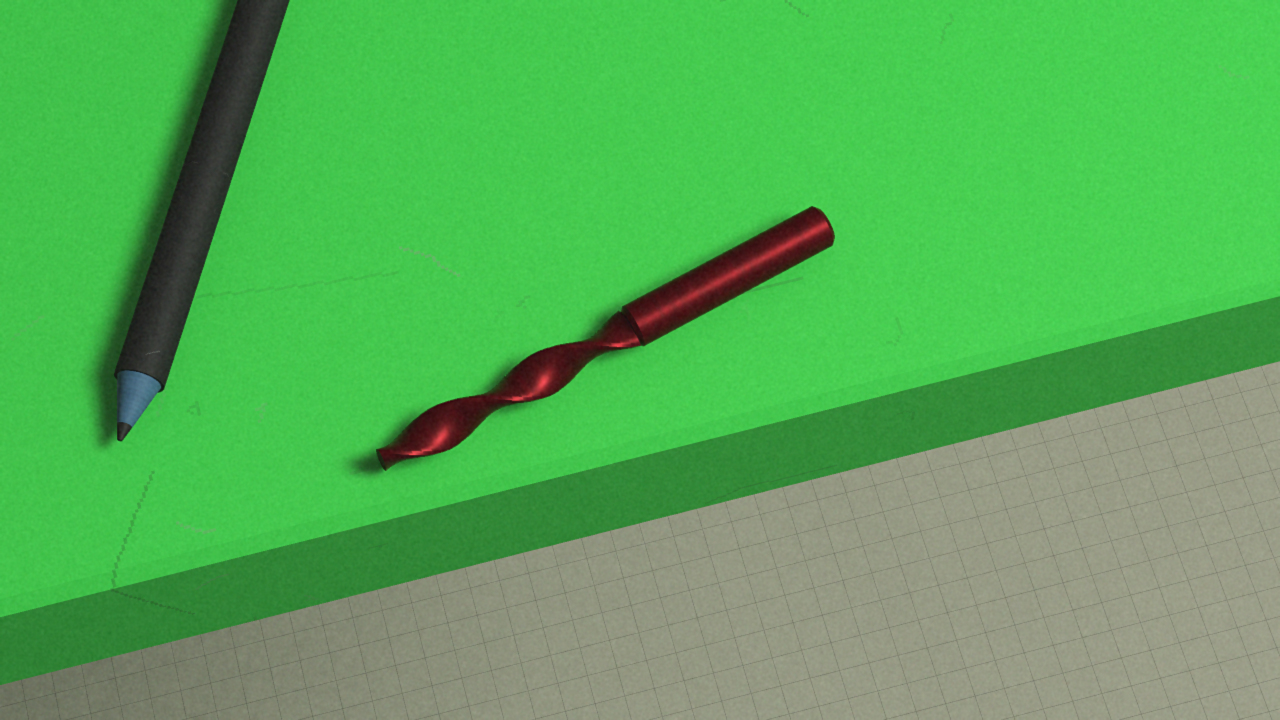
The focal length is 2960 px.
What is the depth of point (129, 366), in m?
0.45
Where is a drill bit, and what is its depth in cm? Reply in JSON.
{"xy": [621, 332], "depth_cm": 45.0}
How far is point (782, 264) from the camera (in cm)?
45.4
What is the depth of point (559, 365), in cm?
44.8
